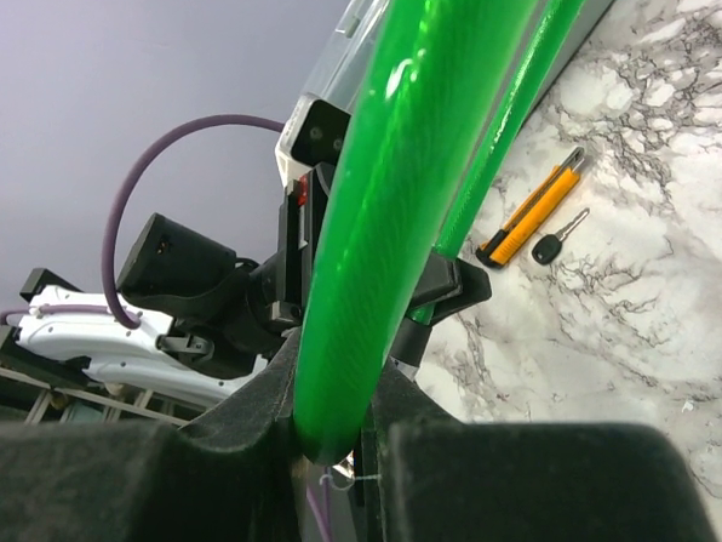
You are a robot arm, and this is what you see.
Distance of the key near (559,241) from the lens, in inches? 16.8 in
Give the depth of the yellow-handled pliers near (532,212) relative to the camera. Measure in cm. 45.7 cm
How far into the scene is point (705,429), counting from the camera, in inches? 10.8 in
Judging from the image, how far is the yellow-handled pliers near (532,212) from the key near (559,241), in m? 0.044 m
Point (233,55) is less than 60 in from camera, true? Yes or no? yes
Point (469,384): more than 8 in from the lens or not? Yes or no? yes
